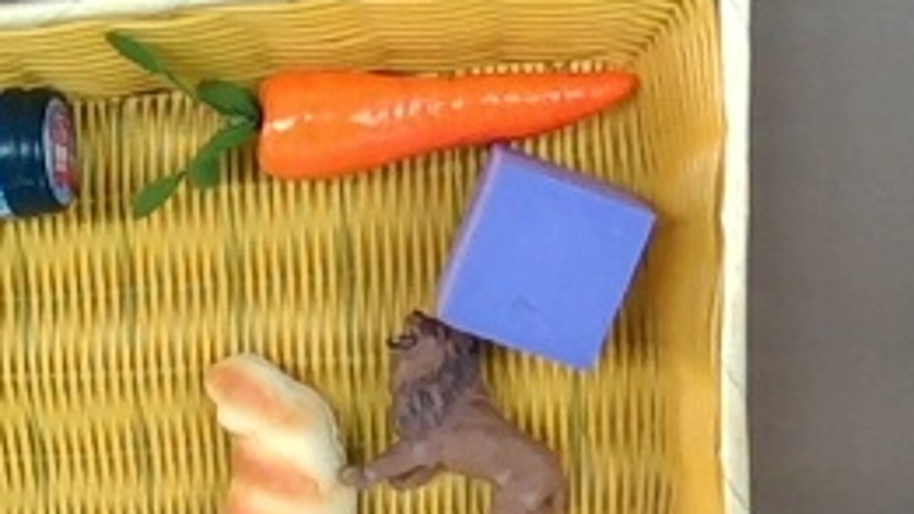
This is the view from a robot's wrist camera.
**Question:** Does dragging the croissant leftward take it away from the middle of the image?
**Answer:** Yes

**Question:** After the wrist spins the camera 360 degrees about its viewing axis, where does the croissant appear, left or right?
**Answer:** Left

